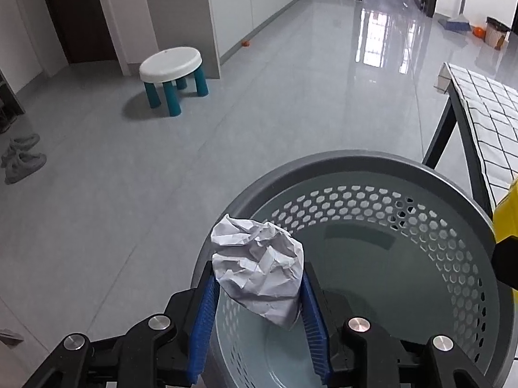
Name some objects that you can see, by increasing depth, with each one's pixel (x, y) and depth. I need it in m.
- gray slipper: [23, 164], 0.928 m
- white plastic stool: [170, 67], 0.954 m
- gray slipper: [22, 143], 1.037 m

